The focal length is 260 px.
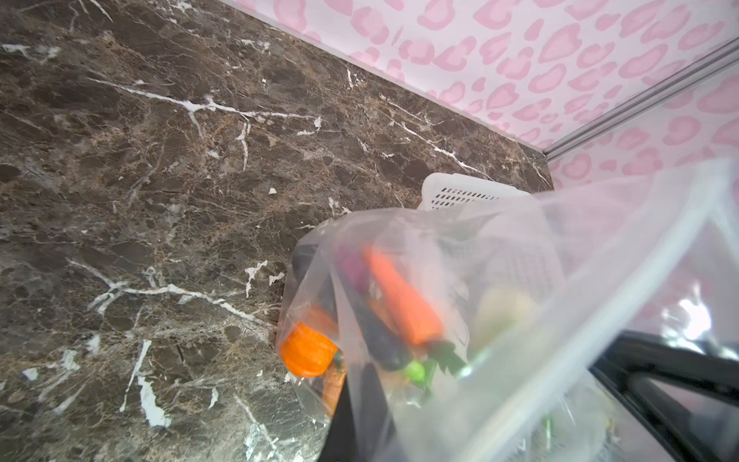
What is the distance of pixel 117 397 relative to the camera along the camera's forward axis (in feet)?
0.760

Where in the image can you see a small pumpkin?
(308, 349)

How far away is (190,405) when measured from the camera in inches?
9.92

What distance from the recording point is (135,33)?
0.333 metres

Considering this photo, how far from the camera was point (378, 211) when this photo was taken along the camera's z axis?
399mm

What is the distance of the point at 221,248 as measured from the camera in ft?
0.999

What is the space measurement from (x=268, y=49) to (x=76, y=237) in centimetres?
35.2

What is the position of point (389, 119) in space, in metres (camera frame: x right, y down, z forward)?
(0.057, -0.199, 0.499)

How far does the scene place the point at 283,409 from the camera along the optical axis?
0.285 meters

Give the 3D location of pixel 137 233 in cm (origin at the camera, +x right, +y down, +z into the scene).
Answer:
(-23.5, 0.3, 27.3)

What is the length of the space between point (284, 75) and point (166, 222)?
0.279m

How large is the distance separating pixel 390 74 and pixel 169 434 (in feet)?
2.050

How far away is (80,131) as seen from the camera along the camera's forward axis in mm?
277

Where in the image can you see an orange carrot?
[403,299]

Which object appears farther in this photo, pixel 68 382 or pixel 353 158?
pixel 353 158

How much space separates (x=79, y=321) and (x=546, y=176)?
3.084ft

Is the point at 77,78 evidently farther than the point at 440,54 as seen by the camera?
No

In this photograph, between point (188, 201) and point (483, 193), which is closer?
point (188, 201)

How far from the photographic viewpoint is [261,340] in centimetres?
29.5
